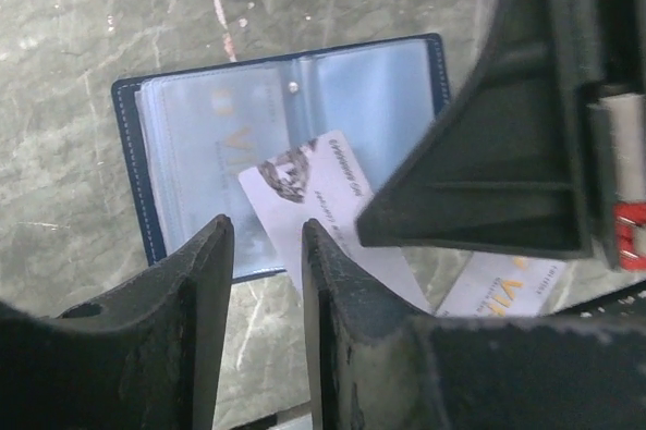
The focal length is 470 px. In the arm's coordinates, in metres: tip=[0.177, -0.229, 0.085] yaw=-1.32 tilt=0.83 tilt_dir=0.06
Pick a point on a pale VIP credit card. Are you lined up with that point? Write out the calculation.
Pale VIP credit card: at (308, 185)
Going straight down, the gripper lands at: (246, 202)
Error right in the picture ~ 0.024 m
Error up in the picture ~ 0.008 m
Picture right, in the arm's axes = (cos(yaw), sin(yaw)) = (cos(-1.32), sin(-1.32)) = (0.248, -0.969)
Picture up, in the arm's axes = (-sin(yaw), cos(yaw)) = (0.969, 0.248)
Move = error right * picture right + error up * picture up = 0.024 * (0.248, -0.969) + 0.008 * (0.969, 0.248) = (0.014, -0.021) m
Target = tip + move = (0.177, -0.229) + (0.014, -0.021) = (0.191, -0.250) m
Distance to move = sqrt(0.014**2 + (-0.021)**2) = 0.025 m
Lined up (within 0.02 m)? 0.025 >= 0.02, so no
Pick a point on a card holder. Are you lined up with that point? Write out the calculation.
Card holder: at (211, 119)
Going straight down, the gripper lands at: (246, 202)
Error right in the picture ~ -0.015 m
Error up in the picture ~ 0.036 m
Picture right, in the arm's axes = (cos(yaw), sin(yaw)) = (cos(-1.32), sin(-1.32)) = (0.248, -0.969)
Picture up, in the arm's axes = (-sin(yaw), cos(yaw)) = (0.969, 0.248)
Move = error right * picture right + error up * picture up = -0.015 * (0.248, -0.969) + 0.036 * (0.969, 0.248) = (0.031, 0.023) m
Target = tip + move = (0.177, -0.229) + (0.031, 0.023) = (0.208, -0.206) m
Distance to move = sqrt(0.031**2 + 0.023**2) = 0.039 m
Lined up (within 0.02 m)? 0.039 >= 0.02, so no
